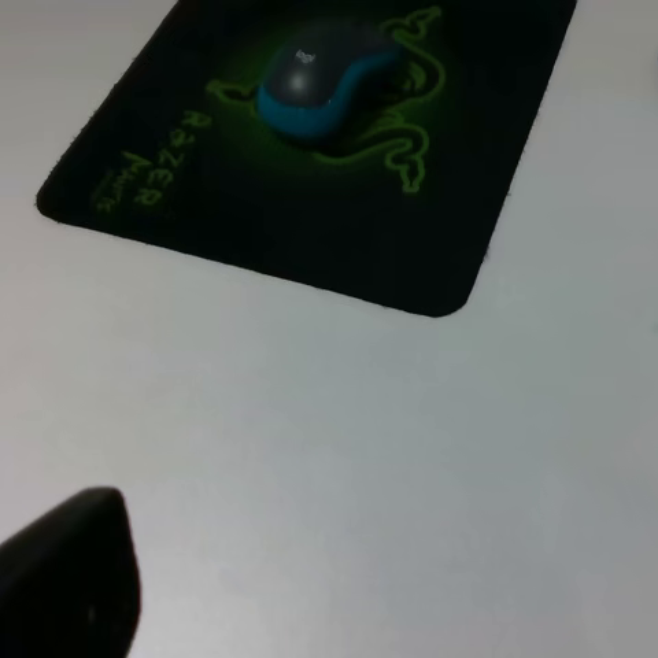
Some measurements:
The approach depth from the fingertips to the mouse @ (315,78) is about 14.4 in.
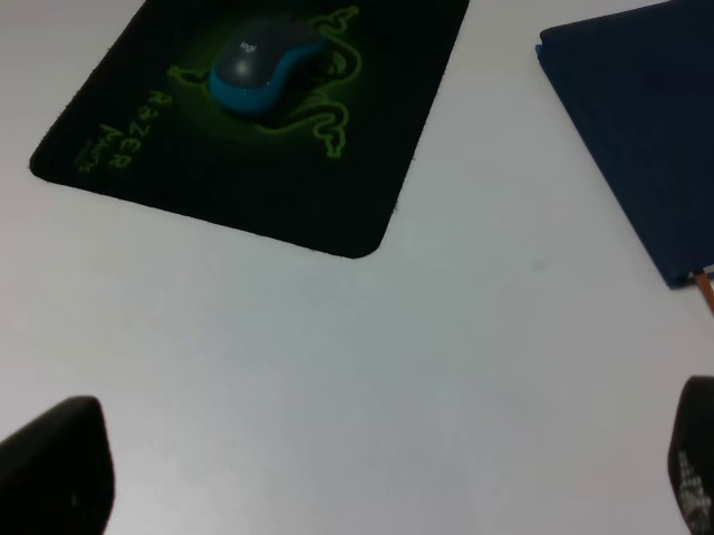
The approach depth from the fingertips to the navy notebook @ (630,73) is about 14.7 in.
